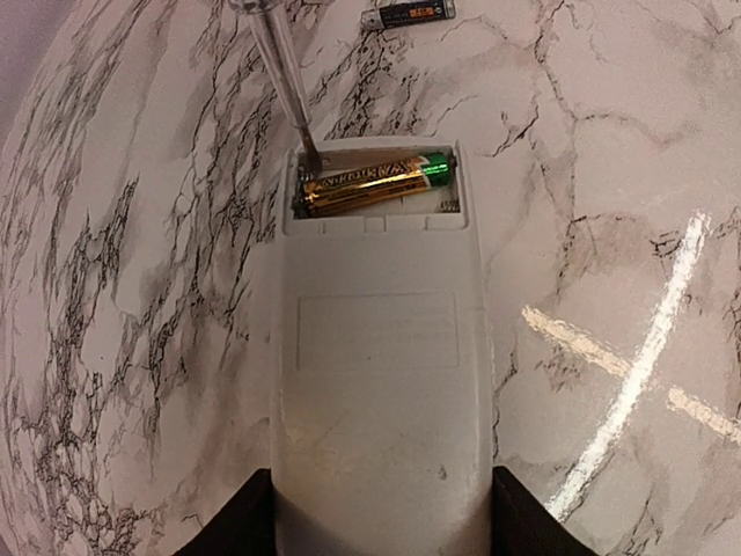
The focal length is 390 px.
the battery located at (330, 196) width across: 10mm.
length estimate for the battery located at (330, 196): 48mm.
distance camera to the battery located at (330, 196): 106mm.
